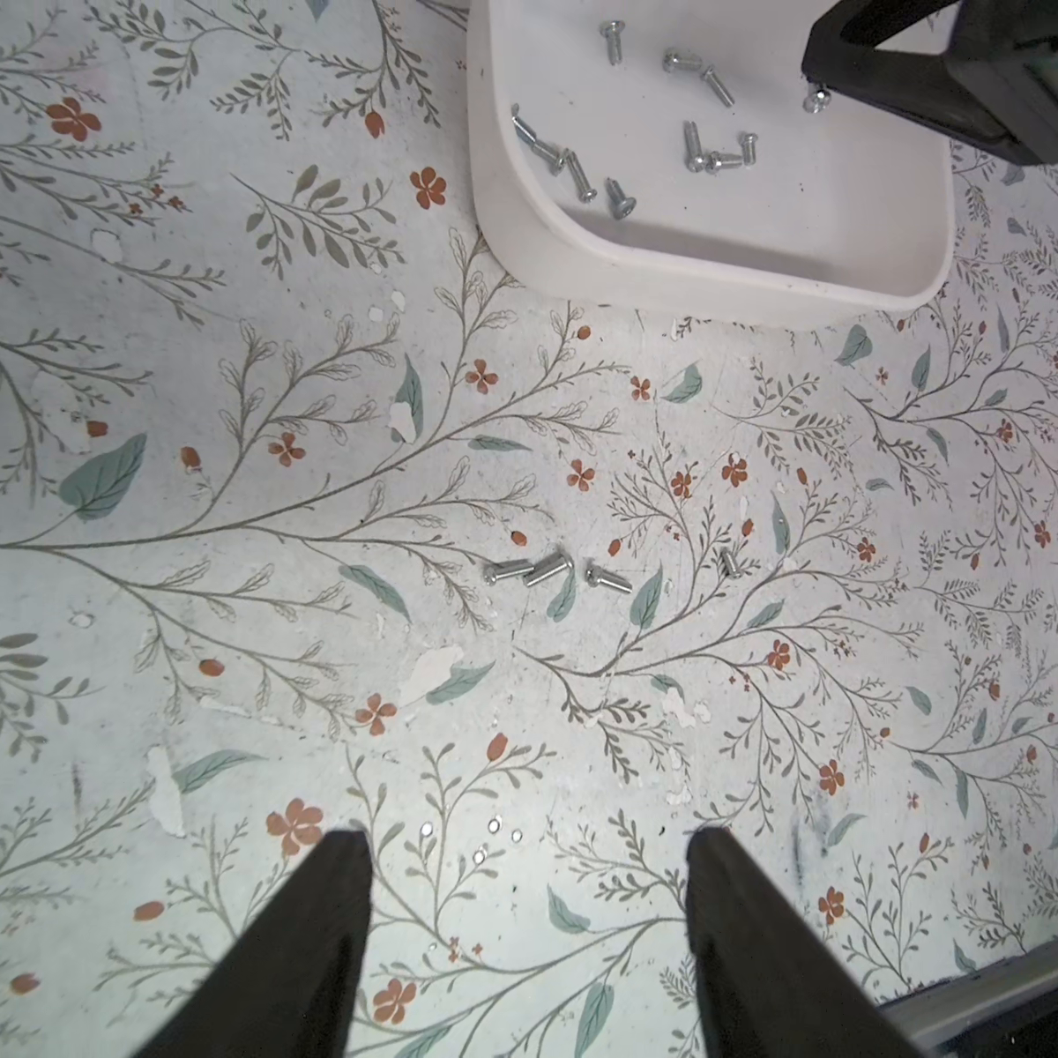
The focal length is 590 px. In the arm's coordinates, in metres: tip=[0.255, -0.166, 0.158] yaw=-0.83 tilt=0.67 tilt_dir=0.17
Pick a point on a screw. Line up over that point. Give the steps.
Screw: at (622, 204)
Spot straight below the gripper: (386, 691)
Offset right in the picture ≈ 0.106 m
Offset up in the picture ≈ 0.209 m
Picture right, in the arm's axes = (cos(yaw), sin(yaw)) = (cos(-0.83), sin(-0.83)) = (0.675, -0.738)
Picture up, in the arm's axes = (-sin(yaw), cos(yaw)) = (0.738, 0.675)
Move = offset right · picture right + offset up · picture up = 0.106 · (0.675, -0.738) + 0.209 · (0.738, 0.675) = (0.226, 0.063) m
Goal = tip + move = (0.255, -0.166) + (0.226, 0.063) = (0.481, -0.103) m
Distance to move = √(0.226² + 0.063²) = 0.235 m
Lined up already (within 0.02 m)? 0.235 ≥ 0.02, so no
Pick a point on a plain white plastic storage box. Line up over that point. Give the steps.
Plain white plastic storage box: at (816, 236)
Spot straight below the gripper: (386, 691)
Offset right in the picture ≈ 0.231 m
Offset up in the picture ≈ 0.220 m
Picture right, in the arm's axes = (cos(yaw), sin(yaw)) = (cos(-0.83), sin(-0.83)) = (0.675, -0.738)
Picture up, in the arm's axes = (-sin(yaw), cos(yaw)) = (0.738, 0.675)
Move = offset right · picture right + offset up · picture up = 0.231 · (0.675, -0.738) + 0.220 · (0.738, 0.675) = (0.318, -0.022) m
Goal = tip + move = (0.255, -0.166) + (0.318, -0.022) = (0.573, -0.188) m
Distance to move = √(0.318² + (-0.022)²) = 0.319 m
Lined up already (within 0.02 m)? 0.319 ≥ 0.02, so no
